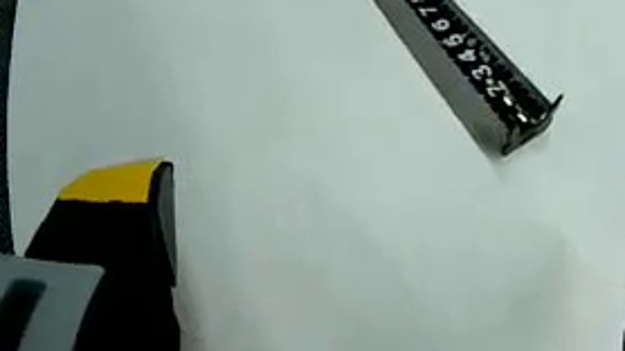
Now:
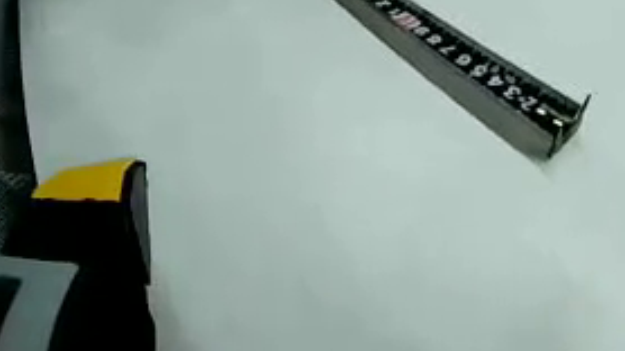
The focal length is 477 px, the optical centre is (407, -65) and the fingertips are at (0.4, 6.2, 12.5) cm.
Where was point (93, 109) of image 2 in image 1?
[80, 9]
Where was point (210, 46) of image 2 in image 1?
out of view
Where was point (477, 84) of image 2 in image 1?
[447, 55]
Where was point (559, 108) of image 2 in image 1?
[526, 102]
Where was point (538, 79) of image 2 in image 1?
[512, 64]
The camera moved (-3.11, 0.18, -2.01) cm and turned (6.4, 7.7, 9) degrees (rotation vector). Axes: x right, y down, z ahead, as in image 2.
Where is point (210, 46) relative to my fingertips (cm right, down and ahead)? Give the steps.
Same point in image 1: out of view, so can't triangulate
Depth ≈ 24.0 cm
Right of the camera ≈ -10.8 cm
Down from the camera ≈ 6.0 cm
From the fingertips = (right, down, depth) - fingertips = (-10.8, 6.0, 24.0) - (0.4, 6.2, 12.5) = (-11.2, -0.2, 11.5) cm
Between the fingers? no
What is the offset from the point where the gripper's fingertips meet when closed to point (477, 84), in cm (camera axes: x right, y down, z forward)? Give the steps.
Same point in image 1: (447, 55)
Lens distortion: small
Without the rotation = (447, 55) rotated by (-6.4, -7.7, -9) degrees = (406, 110)
Parallax in x = 406 - 477 = -71 px
Pixels from centre = 406 - 407 = -1 px
Depth = (focal length × move right - pixels from centre × move ahead) / parallax = (477 × (-3.11) - (-1) × (-2.01)) / (-71) = (-1483.47 - 2.01) / (-71) = -1485.48 / (-71) = 20.9 cm
Right of the camera ≈ 3.2 cm
Down from the camera ≈ 6.8 cm
From the fingertips = (right, down, depth) - fingertips = (3.2, 6.8, 20.9) - (0.4, 6.2, 12.5) = (2.8, 0.6, 8.4) cm
Between the fingers? no
